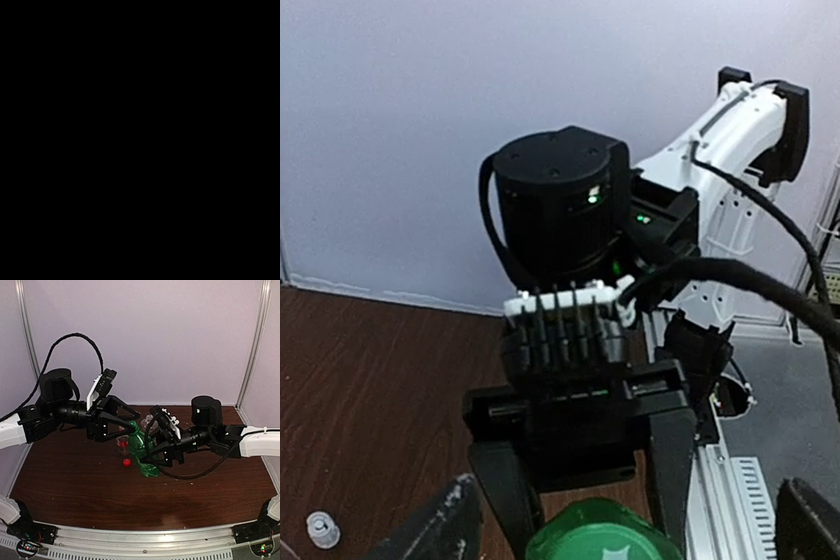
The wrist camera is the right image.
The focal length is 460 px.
1. which direction should the robot hand go, and how much, to face the white cap at pixel x=322, y=527 straight on
No need to be exact.
left 306mm, then down 291mm
2. Distance of the white cap at pixel x=322, y=527 from the lens? No need to be exact.
roughly 340mm
3. Give the lateral move that would center the gripper on the green cap at pixel x=609, y=547. No need to be exact.
left 4mm
4. I want to know how far the green cap at pixel x=609, y=547 is from the camera. No need to be exact.
roughly 91mm
